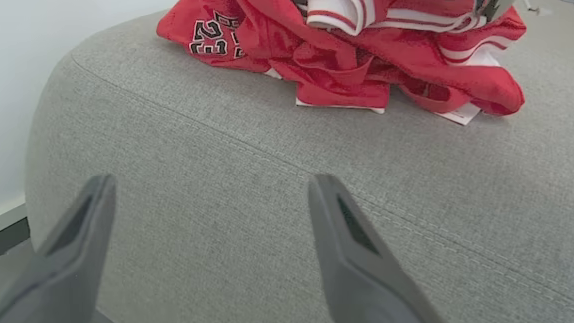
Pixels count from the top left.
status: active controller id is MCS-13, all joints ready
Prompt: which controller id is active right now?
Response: the active controller id is MCS-13.

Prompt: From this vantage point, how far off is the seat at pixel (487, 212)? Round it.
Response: Roughly 31 centimetres.

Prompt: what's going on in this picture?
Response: a gripper with two dark fingers is over a padded grey surface, with some crumpled red and white clothing lying at the far side.

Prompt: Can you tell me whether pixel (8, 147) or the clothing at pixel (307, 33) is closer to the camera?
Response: The clothing at pixel (307, 33).

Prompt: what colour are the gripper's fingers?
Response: they're dark grey.

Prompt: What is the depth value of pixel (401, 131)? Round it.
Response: Roughly 35 centimetres.

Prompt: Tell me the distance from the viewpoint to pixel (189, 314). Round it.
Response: Roughly 37 centimetres.

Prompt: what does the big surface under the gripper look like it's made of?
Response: it looks like it's covered in woven fabric.

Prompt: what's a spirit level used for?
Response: it's used to check whether a surface is perfectly horizontal or vertical.

